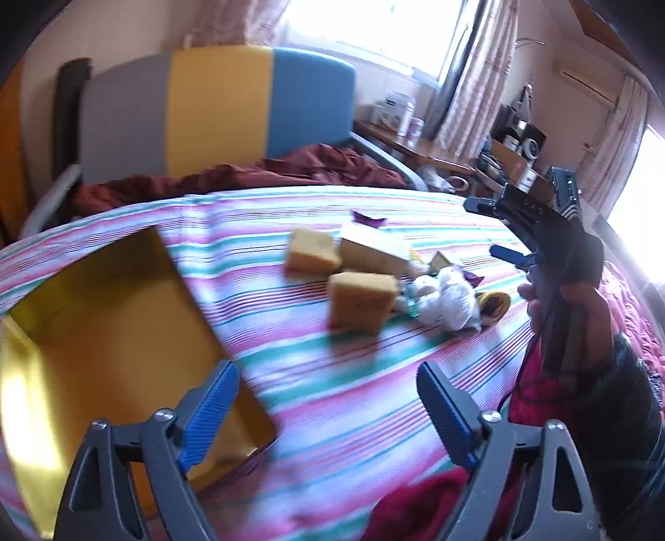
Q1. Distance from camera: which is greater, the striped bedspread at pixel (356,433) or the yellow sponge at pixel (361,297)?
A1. The yellow sponge

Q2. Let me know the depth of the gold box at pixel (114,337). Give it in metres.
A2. 0.200 metres

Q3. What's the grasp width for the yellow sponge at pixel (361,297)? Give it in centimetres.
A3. 6.1 centimetres

